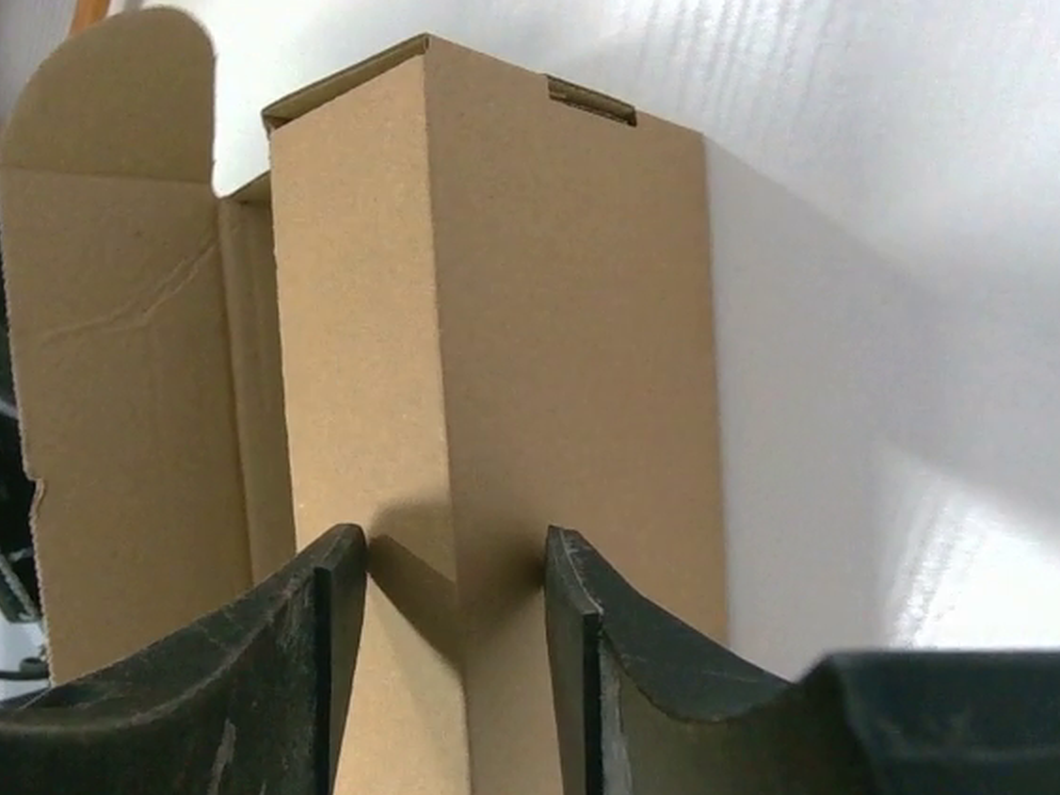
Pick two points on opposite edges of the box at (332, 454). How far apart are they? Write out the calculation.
Actual size ≈ 15.4 cm
Edges: (30, 470), (719, 434)
Apparent size = √((719 − 30)² + (470 − 434)²) = 690 px
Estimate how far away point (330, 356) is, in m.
0.15
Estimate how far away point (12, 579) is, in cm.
20.9
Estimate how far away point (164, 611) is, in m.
0.19
